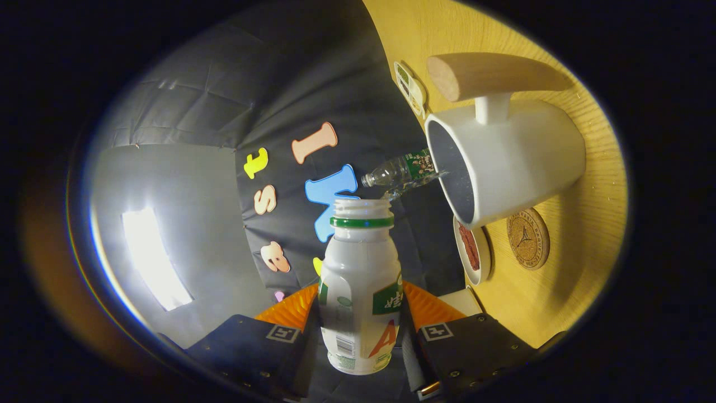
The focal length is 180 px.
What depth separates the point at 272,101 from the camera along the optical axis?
74.1 cm

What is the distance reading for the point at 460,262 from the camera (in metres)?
0.677

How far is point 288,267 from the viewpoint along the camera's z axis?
1028 millimetres

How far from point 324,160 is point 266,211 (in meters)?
0.543

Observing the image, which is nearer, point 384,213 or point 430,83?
point 384,213

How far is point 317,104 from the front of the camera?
81.1cm

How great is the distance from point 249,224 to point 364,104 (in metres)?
1.154

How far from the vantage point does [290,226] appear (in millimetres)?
993

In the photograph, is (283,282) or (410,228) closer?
(410,228)

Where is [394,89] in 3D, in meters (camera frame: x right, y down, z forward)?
(0.158, -0.673, 0.718)

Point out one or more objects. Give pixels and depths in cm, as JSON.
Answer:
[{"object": "bottle", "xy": [361, 291], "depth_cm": 9.0}, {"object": "cup", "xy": [503, 162], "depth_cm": 5.0}]

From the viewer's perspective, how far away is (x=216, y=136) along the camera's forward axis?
2.762 feet

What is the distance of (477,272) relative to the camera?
0.295 meters

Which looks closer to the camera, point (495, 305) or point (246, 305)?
point (495, 305)

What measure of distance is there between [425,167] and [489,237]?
0.179m

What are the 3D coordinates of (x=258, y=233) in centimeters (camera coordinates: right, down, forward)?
(-71.4, 19.4, 111.0)

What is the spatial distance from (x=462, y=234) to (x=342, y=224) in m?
0.328

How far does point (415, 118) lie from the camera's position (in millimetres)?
727
